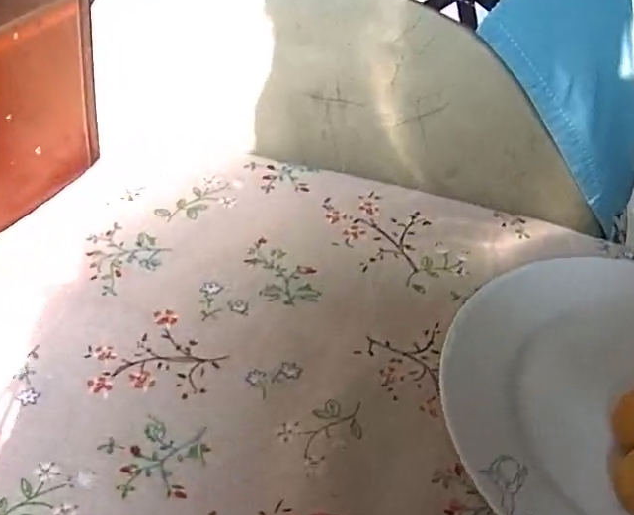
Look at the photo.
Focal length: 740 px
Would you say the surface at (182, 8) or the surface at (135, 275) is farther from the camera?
The surface at (182, 8).
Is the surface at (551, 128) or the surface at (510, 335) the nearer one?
The surface at (510, 335).
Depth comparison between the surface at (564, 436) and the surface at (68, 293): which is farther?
The surface at (68, 293).
